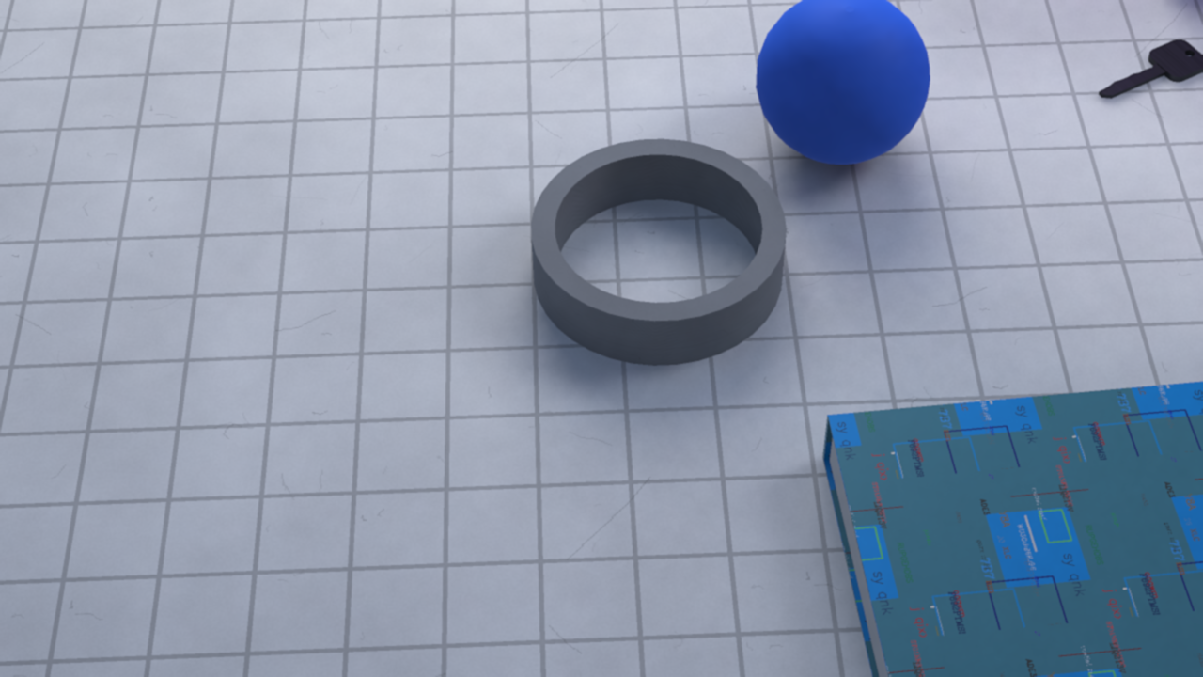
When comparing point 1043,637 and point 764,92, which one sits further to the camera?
point 764,92

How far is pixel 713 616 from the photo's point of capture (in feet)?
2.151

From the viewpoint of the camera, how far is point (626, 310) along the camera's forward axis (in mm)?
712

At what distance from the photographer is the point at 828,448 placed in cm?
69.2

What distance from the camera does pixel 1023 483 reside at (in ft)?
2.165

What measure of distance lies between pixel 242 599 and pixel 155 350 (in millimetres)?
117

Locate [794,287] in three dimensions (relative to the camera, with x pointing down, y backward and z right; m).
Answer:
(-0.019, -0.752, 0.072)

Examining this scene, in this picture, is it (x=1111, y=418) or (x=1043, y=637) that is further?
(x=1111, y=418)

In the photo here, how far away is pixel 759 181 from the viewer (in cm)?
75.5

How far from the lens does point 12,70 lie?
2.749ft

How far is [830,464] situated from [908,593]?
0.075m

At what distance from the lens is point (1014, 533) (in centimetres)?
64.7

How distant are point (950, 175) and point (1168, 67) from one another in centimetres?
11.2

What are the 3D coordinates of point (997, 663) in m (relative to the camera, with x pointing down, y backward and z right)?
(0.099, -0.615, 0.120)

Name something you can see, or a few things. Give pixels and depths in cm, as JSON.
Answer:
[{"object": "ball", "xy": [842, 79], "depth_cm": 74.6}]

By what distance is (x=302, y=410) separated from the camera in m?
0.715

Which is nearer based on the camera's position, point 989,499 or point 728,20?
point 989,499

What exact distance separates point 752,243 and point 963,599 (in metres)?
0.187
